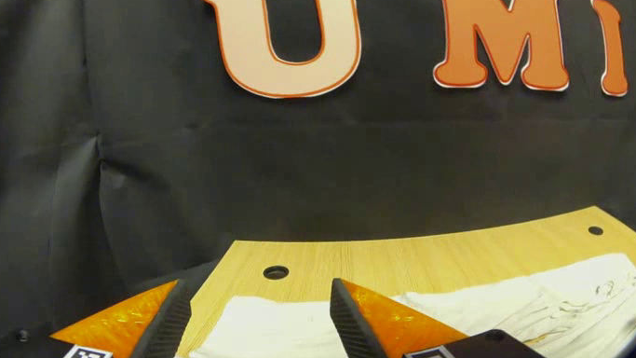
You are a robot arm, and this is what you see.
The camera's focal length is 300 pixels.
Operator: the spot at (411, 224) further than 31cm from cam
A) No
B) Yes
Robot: B
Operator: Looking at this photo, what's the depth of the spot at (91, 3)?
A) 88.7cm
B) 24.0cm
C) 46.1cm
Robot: C
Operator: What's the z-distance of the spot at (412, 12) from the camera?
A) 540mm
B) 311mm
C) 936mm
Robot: A
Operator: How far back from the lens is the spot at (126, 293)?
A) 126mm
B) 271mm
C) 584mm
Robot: C
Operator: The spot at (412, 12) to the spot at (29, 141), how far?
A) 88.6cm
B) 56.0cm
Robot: A
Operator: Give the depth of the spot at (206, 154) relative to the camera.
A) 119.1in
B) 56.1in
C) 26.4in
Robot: C
